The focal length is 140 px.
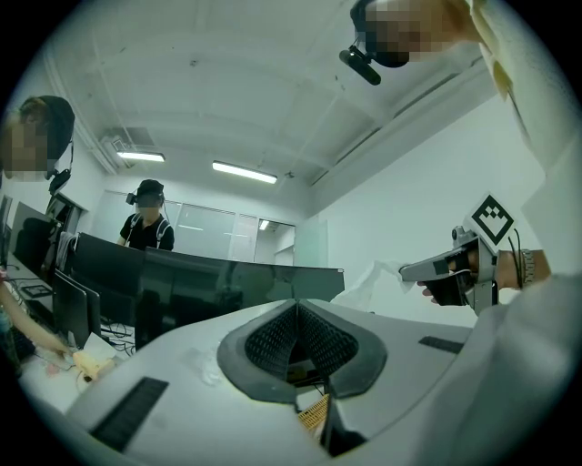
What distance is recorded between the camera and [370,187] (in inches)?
72.98

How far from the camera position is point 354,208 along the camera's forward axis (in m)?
2.075

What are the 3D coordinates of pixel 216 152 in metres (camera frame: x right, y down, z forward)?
(-1.739, -1.825, 2.656)

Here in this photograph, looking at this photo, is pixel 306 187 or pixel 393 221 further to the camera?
pixel 306 187

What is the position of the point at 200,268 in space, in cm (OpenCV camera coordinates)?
(-22.6, 8.9, 29.4)

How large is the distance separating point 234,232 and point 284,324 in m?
2.902

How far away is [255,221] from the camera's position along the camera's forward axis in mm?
2966

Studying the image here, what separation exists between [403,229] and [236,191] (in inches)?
123.39

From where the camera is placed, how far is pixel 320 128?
2.182m

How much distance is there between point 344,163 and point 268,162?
168.2 cm

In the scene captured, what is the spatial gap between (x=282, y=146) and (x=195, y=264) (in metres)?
2.725

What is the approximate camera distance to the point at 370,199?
1.818 m

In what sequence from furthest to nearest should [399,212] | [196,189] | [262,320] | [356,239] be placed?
1. [196,189]
2. [356,239]
3. [399,212]
4. [262,320]

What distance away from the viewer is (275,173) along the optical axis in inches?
125.95

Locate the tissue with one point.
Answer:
(368, 281)

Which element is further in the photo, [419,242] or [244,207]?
[244,207]

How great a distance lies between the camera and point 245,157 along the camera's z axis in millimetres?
2832

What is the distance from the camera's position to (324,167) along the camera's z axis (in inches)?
114.86
